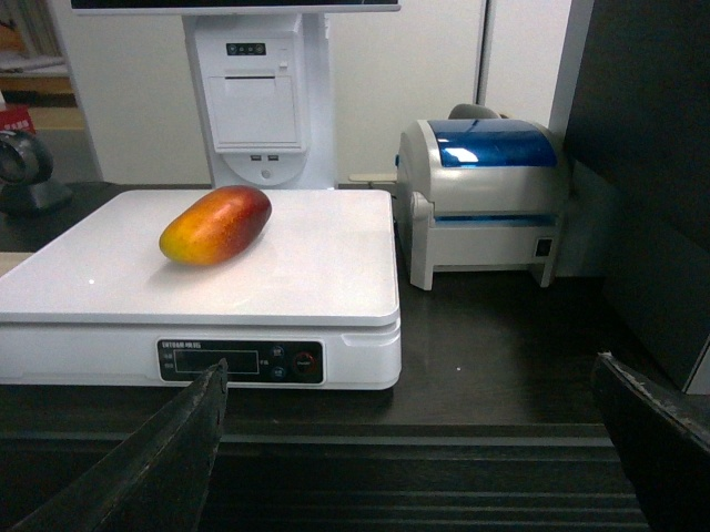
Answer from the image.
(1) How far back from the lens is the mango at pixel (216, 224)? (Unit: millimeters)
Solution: It's roughly 386 millimeters from the lens.
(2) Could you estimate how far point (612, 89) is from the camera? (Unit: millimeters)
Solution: 392 millimeters, roughly.
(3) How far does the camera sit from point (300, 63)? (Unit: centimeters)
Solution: Around 55.0 centimeters.
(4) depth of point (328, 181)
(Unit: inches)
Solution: It's about 26.3 inches away.
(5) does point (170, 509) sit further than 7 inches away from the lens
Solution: No.
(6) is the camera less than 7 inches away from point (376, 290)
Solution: No.
